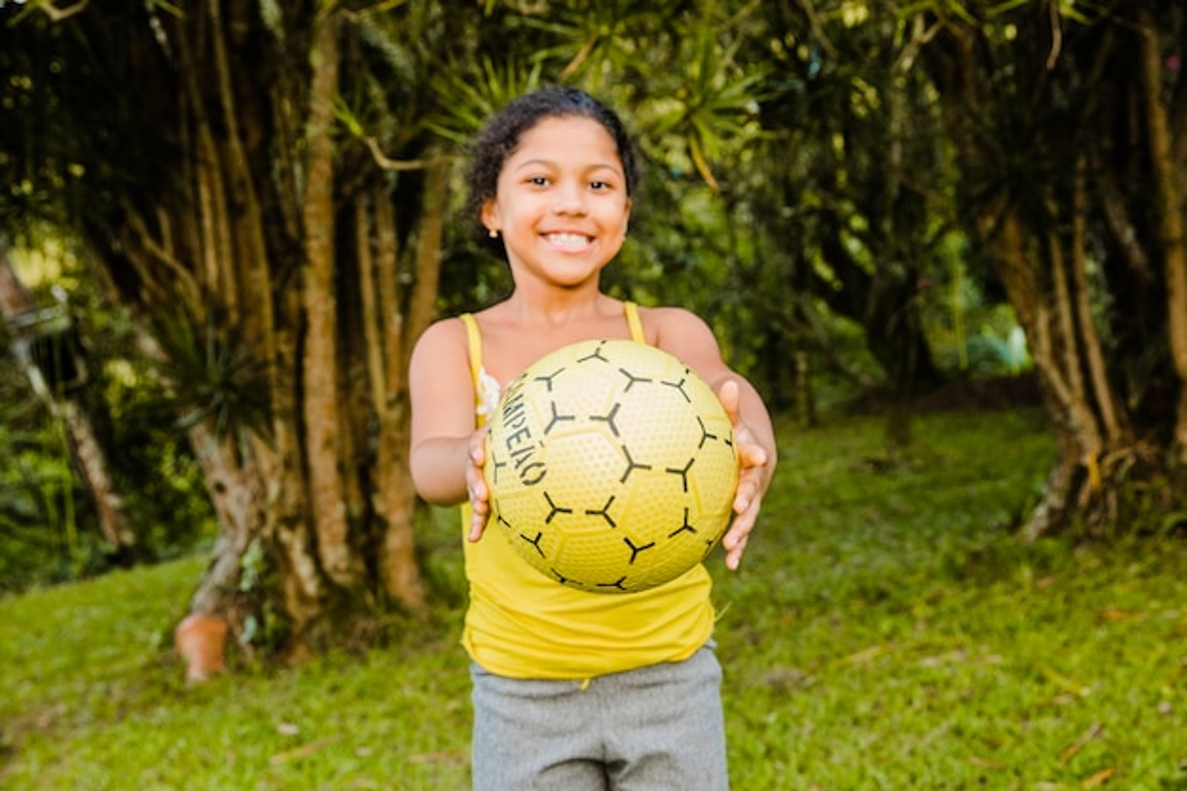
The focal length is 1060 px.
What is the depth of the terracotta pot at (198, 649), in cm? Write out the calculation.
Edges: (200, 613), (200, 683)
Actual size ≈ 31.2 cm
Size in the image = 683 - 613 = 70 px
Depth = focal length · actual size / size in the image = 1060 · 31.2 / 70 = 472.5 cm
